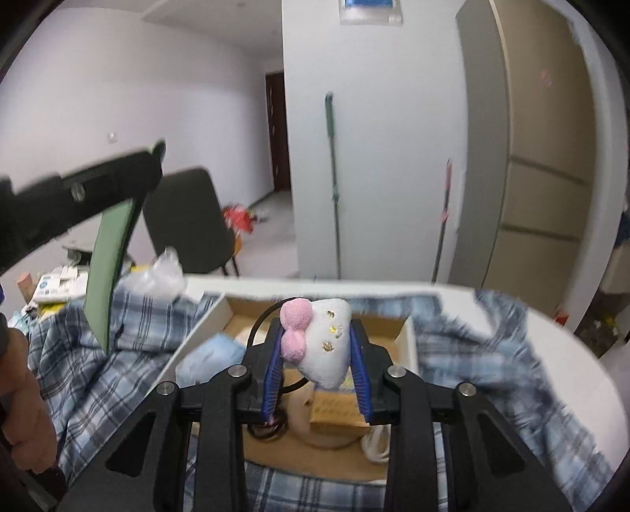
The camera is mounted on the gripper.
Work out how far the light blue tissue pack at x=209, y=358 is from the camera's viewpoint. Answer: The light blue tissue pack at x=209, y=358 is at a depth of 215 mm.
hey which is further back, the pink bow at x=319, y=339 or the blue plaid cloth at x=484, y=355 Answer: Comparing the pink bow at x=319, y=339 with the blue plaid cloth at x=484, y=355, the object at greater depth is the blue plaid cloth.
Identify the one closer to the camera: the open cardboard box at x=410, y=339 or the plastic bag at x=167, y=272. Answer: Between the open cardboard box at x=410, y=339 and the plastic bag at x=167, y=272, the one more in the foreground is the open cardboard box.
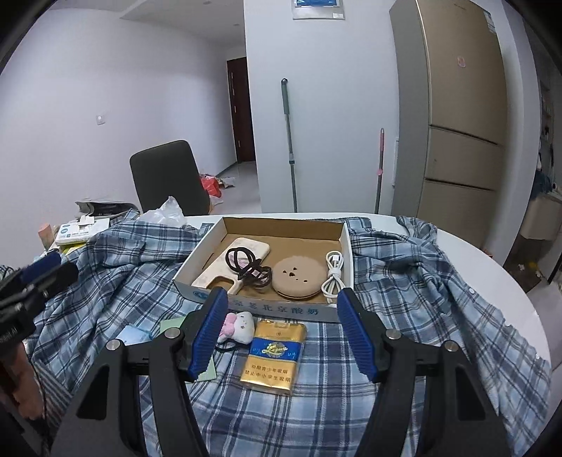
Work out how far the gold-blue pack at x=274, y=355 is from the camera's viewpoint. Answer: The gold-blue pack at x=274, y=355 is at a depth of 201 mm.
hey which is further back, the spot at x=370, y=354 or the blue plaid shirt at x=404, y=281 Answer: Comparing the spot at x=370, y=354 with the blue plaid shirt at x=404, y=281, the object at greater depth is the blue plaid shirt at x=404, y=281.
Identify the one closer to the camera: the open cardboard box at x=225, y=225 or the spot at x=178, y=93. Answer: Between the open cardboard box at x=225, y=225 and the spot at x=178, y=93, the one more in the foreground is the open cardboard box at x=225, y=225.
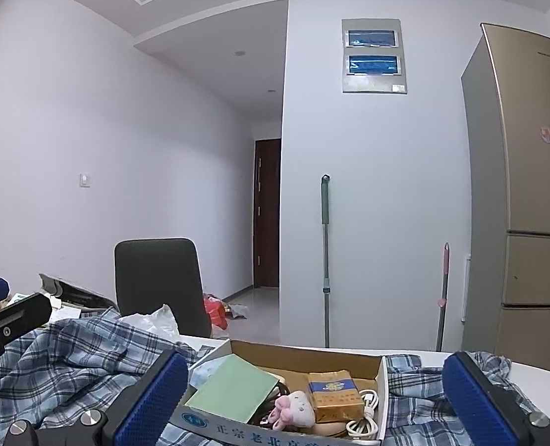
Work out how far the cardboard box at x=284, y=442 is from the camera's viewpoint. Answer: The cardboard box at x=284, y=442 is at a depth of 227 mm.
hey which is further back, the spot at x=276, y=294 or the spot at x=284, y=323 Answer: Comparing the spot at x=276, y=294 with the spot at x=284, y=323, the object at greater depth is the spot at x=276, y=294.
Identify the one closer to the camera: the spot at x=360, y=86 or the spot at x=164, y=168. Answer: Between the spot at x=360, y=86 and the spot at x=164, y=168, the one more in the foreground is the spot at x=360, y=86.
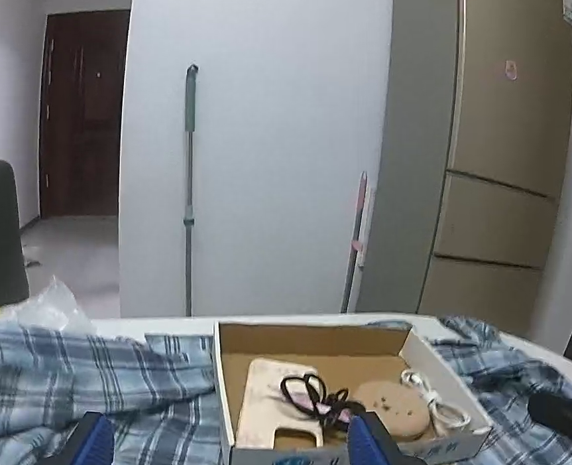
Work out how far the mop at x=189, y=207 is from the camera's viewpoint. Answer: The mop at x=189, y=207 is at a depth of 1398 mm.
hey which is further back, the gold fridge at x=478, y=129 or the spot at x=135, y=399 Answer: Comparing the gold fridge at x=478, y=129 with the spot at x=135, y=399, the object at greater depth is the gold fridge at x=478, y=129.
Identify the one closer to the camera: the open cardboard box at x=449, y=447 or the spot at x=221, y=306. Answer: Between the open cardboard box at x=449, y=447 and the spot at x=221, y=306, the one more in the foreground is the open cardboard box at x=449, y=447.
